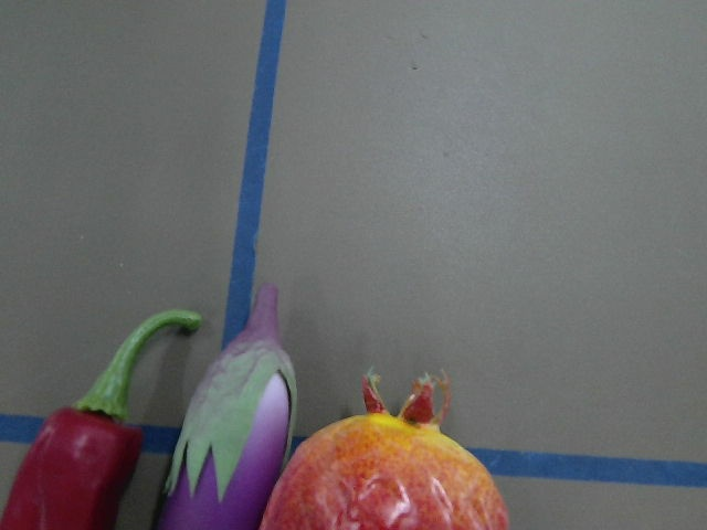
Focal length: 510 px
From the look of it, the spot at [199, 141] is 23.4 centimetres from the camera.
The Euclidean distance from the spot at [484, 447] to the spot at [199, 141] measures 18.2 centimetres.
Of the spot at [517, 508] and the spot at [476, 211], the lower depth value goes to the spot at [517, 508].
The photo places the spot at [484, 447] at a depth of 20.6 centimetres.
